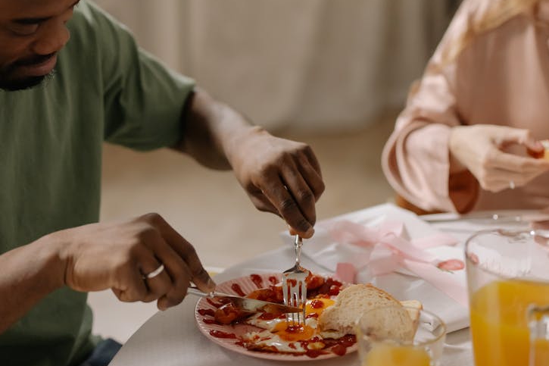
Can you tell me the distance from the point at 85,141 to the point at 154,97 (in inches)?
7.3

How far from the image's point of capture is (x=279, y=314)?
38.3 inches

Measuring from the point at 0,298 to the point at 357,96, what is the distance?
317 cm

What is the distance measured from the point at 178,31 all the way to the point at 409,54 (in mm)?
1257

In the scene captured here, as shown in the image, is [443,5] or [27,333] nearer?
[27,333]

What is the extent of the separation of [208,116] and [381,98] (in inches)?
107

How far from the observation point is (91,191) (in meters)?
1.30

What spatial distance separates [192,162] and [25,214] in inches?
94.9

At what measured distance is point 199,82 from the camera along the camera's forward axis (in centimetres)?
368

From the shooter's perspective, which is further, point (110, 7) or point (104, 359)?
point (110, 7)

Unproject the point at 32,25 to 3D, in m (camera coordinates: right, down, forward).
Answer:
(-0.31, -0.20, 0.95)

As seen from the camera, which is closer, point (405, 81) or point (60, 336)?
point (60, 336)

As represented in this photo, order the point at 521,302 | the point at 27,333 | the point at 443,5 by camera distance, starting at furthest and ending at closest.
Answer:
the point at 443,5 > the point at 27,333 > the point at 521,302

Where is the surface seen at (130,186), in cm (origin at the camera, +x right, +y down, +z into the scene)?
(-65, 1, 337)

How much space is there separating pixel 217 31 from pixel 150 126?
225 cm

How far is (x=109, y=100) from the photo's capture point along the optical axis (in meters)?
1.41

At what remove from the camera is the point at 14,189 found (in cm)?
114

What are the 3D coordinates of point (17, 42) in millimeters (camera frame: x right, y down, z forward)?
(-336, -184, 971)

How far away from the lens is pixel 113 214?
3091mm

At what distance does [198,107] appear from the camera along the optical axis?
1.44m

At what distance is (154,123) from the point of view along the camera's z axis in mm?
1443

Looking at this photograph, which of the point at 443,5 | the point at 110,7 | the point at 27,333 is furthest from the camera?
the point at 443,5

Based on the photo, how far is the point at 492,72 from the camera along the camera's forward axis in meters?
1.55
